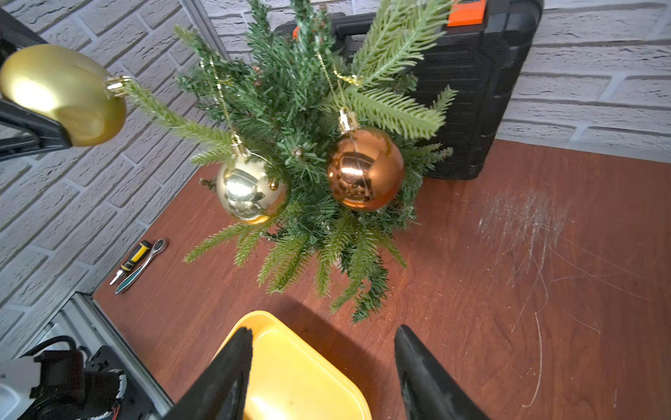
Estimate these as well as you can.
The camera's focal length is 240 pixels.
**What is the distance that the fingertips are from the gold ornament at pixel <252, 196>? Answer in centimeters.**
Something like 11.2cm.

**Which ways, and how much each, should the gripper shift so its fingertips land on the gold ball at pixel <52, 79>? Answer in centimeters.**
16.0cm to the left, 8.8cm up and 9.0cm forward in the hand's frame.

